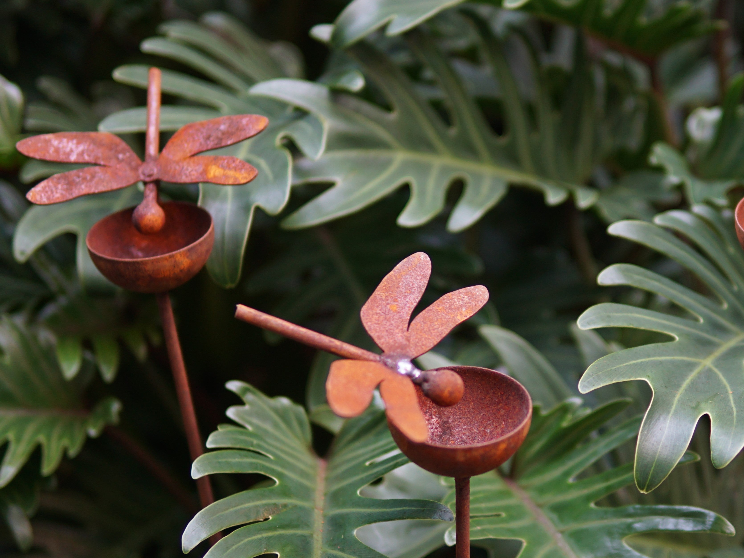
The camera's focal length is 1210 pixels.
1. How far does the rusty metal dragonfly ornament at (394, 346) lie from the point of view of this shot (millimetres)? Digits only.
609
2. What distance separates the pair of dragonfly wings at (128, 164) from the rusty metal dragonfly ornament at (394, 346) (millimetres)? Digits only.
224
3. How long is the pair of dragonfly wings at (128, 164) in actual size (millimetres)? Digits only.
144
